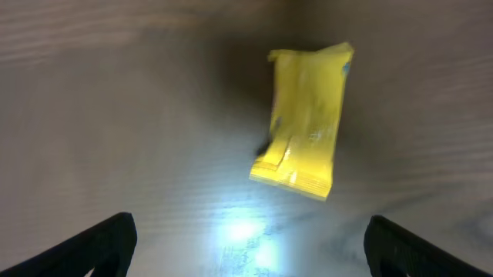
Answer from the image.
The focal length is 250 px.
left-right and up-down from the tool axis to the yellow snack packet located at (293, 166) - 3 cm to the right, then 3 cm down
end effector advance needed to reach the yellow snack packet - 9 cm
